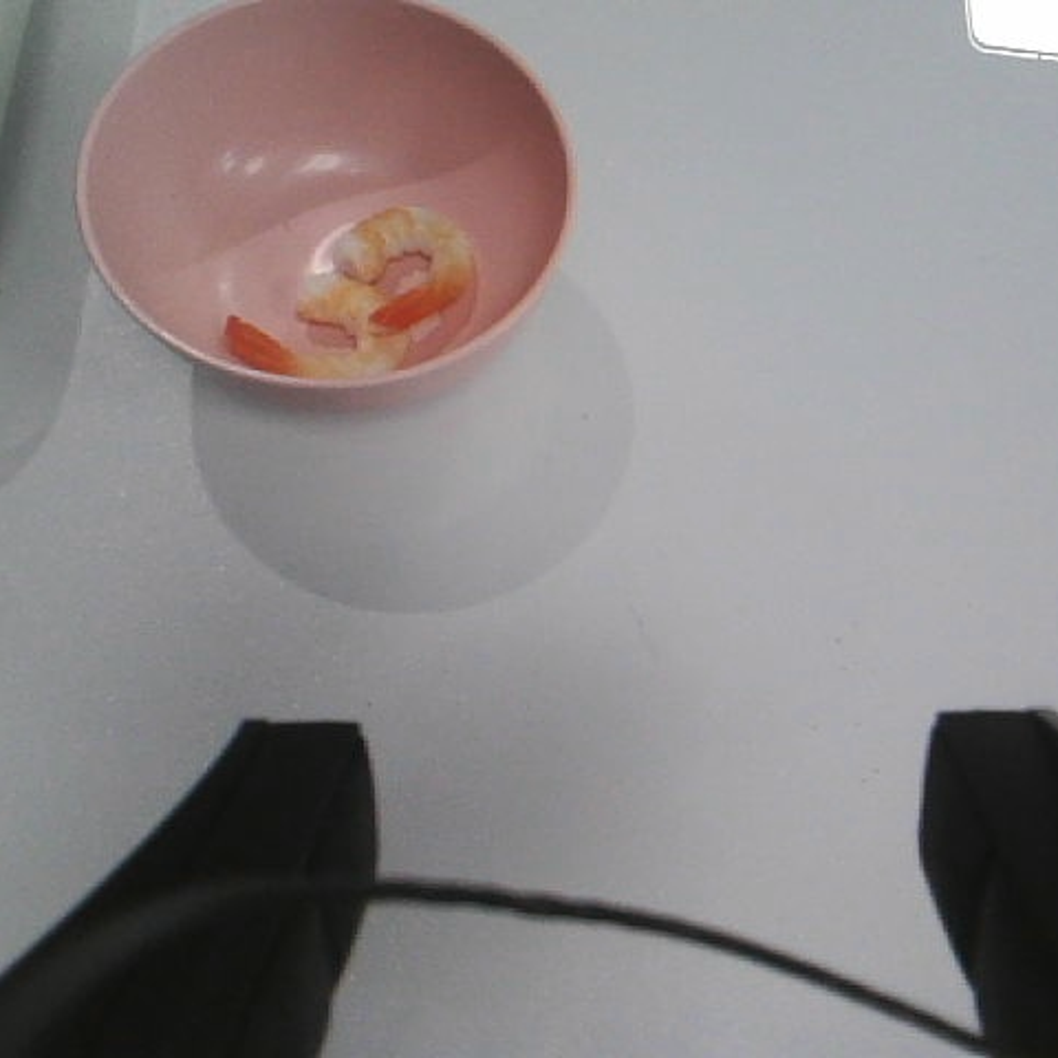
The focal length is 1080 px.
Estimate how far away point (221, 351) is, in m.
0.321
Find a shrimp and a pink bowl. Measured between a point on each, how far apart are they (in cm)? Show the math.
Shrimp: pixel (395, 232), depth ~ 35.1 cm
Pink bowl: pixel (283, 120), depth ~ 34.3 cm
Difference in the image plane ~ 4.7 cm
Depth difference = 35.1 - 34.3 = 0.8 cm
Distance = sqrt(difference in the image plane**2 + depth difference**2) = sqrt(4.7**2 + 0.8**2) = 4.8 cm
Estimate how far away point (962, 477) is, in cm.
35.7
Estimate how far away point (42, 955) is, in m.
0.069
